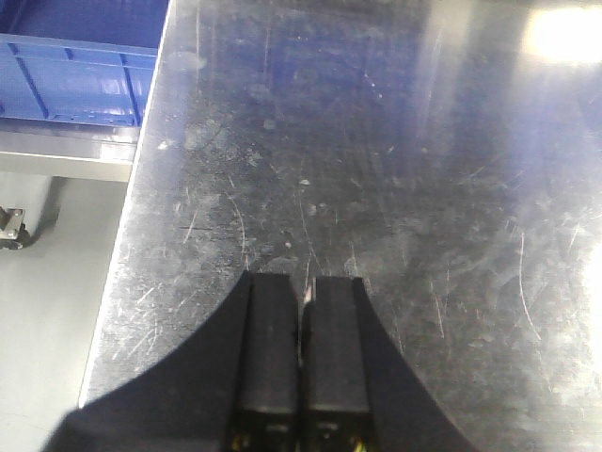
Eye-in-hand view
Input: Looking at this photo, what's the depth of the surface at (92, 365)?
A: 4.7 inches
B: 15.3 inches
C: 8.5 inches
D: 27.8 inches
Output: C: 8.5 inches
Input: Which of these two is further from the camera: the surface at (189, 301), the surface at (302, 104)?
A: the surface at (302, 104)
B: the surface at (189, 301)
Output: A: the surface at (302, 104)
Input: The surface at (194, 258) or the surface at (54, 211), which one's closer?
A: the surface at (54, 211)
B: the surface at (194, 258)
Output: B: the surface at (194, 258)
